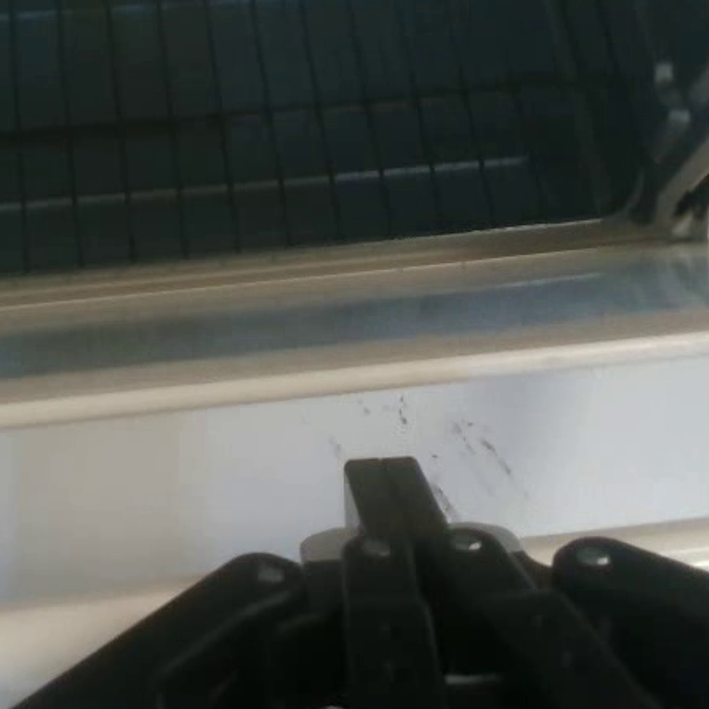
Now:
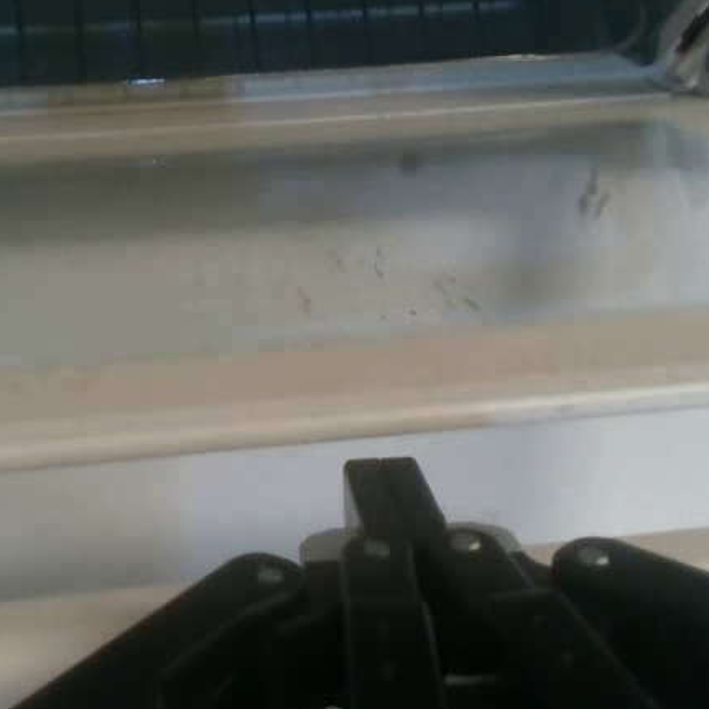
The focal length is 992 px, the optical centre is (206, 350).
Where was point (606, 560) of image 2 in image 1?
on the gripper
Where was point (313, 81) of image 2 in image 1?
[338, 249]
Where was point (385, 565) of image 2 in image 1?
on the gripper
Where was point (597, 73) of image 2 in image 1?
[599, 231]
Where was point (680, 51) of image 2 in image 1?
[675, 216]
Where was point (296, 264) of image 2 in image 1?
[326, 409]
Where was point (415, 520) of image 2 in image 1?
on the gripper
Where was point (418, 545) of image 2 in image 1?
on the gripper
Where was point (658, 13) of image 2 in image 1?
[654, 181]
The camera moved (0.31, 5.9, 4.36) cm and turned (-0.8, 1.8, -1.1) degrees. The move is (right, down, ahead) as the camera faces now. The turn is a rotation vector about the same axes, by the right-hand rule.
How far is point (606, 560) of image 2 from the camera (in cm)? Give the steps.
In image 1: it moves with the camera, so can't triangulate
Depth ≈ 13.4 cm
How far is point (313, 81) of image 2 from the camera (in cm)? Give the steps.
In image 1: (338, 249)
Lens distortion: small
Corrected for the turn = (338, 249) rotated by (0.8, -1.8, 1.1) degrees = (309, 238)
Parallax in y = 238 - 81 = 157 px
Pixels from centre = 238 - 350 = -112 px
Depth = (focal length · move down - pixels from centre · move ahead) / parallax = (992 · 5.9 - (-112) · 4.36) / 157 = (5852.8 - (-488.32)) / 157 = 6341.12 / 157 = 40.4 cm
